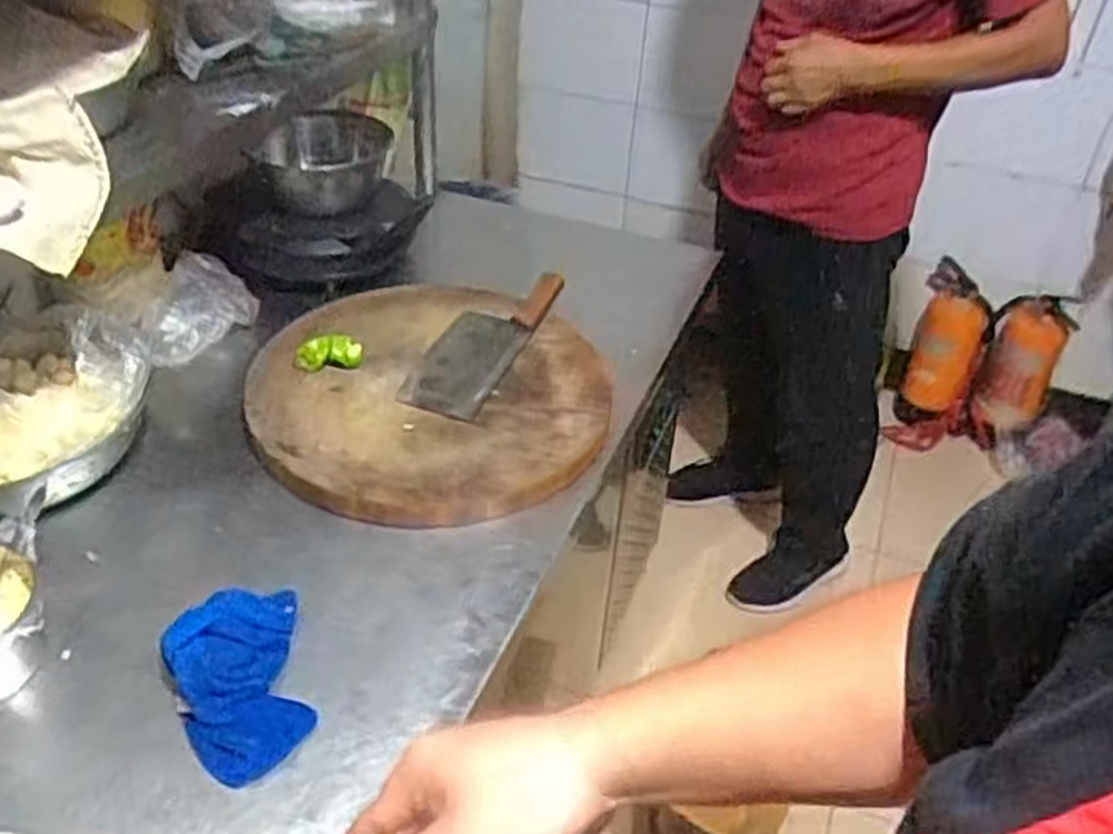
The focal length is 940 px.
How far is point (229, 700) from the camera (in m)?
0.787
